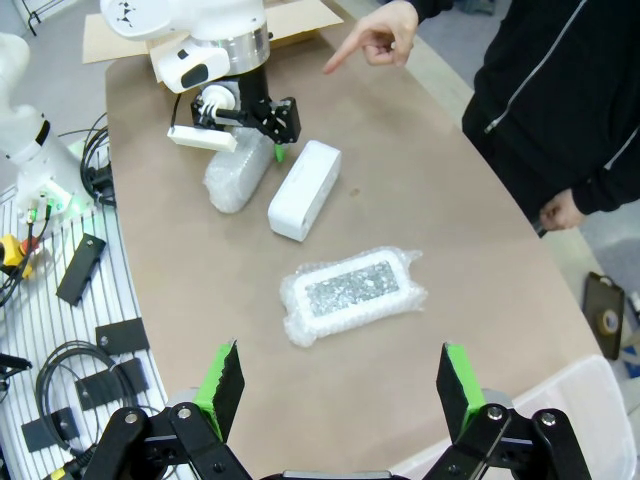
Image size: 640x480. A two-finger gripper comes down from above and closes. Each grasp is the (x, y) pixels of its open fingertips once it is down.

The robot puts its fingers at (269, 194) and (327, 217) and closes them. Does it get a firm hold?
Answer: Yes

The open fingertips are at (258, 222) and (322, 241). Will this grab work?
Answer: No

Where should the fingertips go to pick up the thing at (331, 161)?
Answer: [[278, 179], [339, 197]]

